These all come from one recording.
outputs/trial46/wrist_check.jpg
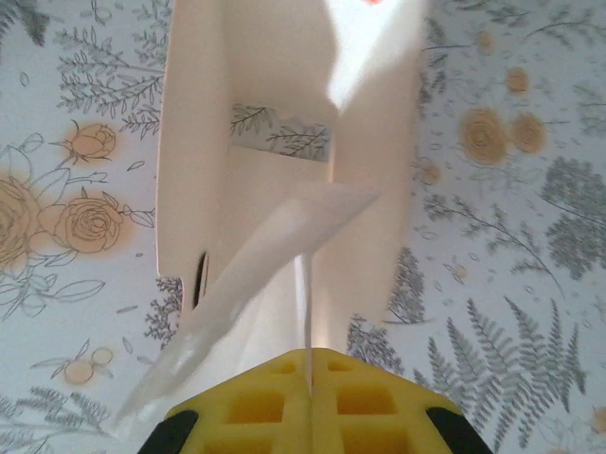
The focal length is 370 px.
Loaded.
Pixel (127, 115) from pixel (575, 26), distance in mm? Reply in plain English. As the crow flies, pixel (127, 115) to pixel (575, 26) is 335 mm.
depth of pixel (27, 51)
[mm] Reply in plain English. From the viewpoint of this photo, pixel (27, 51) is 170 mm away.
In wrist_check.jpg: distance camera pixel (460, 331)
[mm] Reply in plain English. Along the camera's viewing axis, pixel (460, 331) is 232 mm out.
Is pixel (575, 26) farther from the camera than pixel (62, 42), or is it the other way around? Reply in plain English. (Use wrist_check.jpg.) Of pixel (575, 26) and pixel (62, 42), the more remote from the camera is pixel (575, 26).
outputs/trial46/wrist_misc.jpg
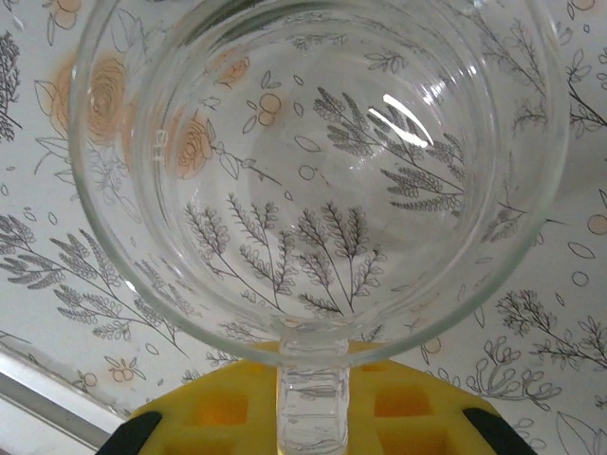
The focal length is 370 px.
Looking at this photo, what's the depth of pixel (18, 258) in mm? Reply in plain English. Seen from the camera, pixel (18, 258) lies at a depth of 158 mm.
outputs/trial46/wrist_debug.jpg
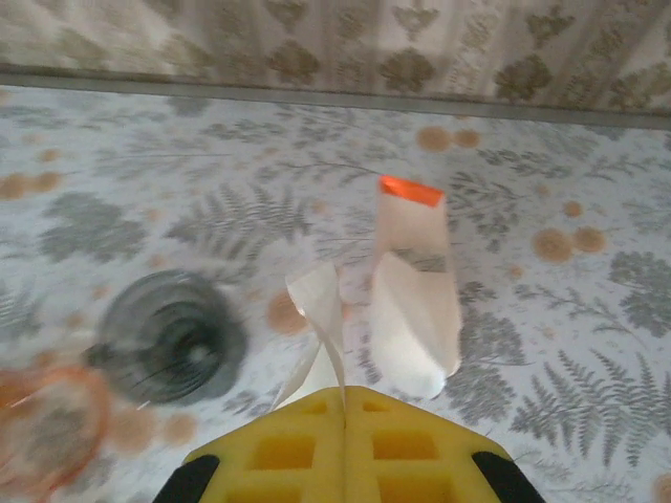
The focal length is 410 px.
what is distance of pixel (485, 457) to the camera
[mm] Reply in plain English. The depth at pixel (485, 457) is 61 mm.
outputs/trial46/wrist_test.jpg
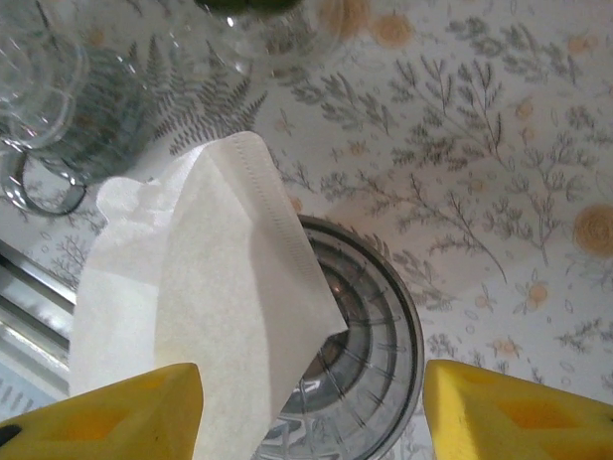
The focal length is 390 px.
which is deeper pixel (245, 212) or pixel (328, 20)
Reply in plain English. Of the two, pixel (245, 212) and pixel (328, 20), the farther is pixel (328, 20).
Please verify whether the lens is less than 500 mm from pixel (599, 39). yes
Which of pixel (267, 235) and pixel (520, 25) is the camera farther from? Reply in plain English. In this photo, of pixel (267, 235) and pixel (520, 25), the more distant one is pixel (520, 25).
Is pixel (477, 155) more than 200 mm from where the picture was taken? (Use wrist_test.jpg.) yes
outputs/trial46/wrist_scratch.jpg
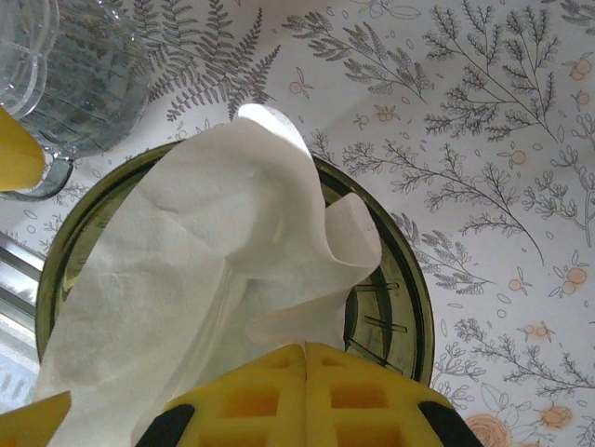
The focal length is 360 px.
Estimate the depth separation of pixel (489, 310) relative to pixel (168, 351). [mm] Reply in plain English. The extra depth of pixel (489, 310) over pixel (168, 351) is 176 mm.
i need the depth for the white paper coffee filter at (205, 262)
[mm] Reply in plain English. Judging by eye, the white paper coffee filter at (205, 262) is 86 mm from the camera.
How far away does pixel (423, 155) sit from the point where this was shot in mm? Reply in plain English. Pixel (423, 155) sits 251 mm from the camera.
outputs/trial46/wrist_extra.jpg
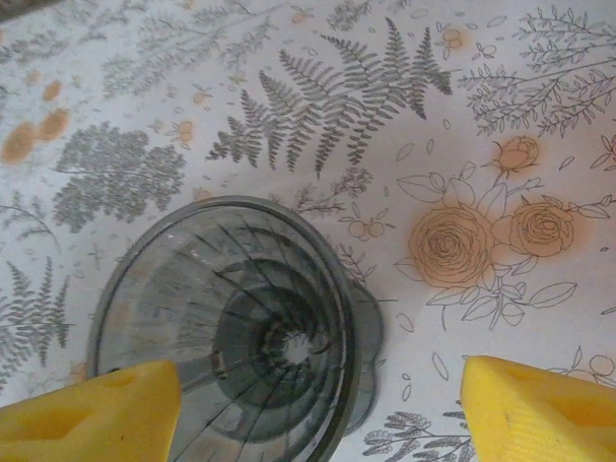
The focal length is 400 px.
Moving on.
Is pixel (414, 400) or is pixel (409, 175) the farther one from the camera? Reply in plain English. Looking at pixel (414, 400) and pixel (409, 175), the one further back is pixel (409, 175).
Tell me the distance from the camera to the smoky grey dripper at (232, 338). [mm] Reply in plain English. In this image, the depth of the smoky grey dripper at (232, 338) is roughly 188 mm.
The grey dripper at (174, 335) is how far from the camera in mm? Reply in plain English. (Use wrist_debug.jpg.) The range from the camera to the grey dripper at (174, 335) is 355 mm.
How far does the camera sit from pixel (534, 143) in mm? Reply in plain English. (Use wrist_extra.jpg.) The depth at pixel (534, 143) is 193 mm.
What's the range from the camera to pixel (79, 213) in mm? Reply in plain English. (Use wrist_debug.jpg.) The picture puts pixel (79, 213) at a depth of 457 mm.
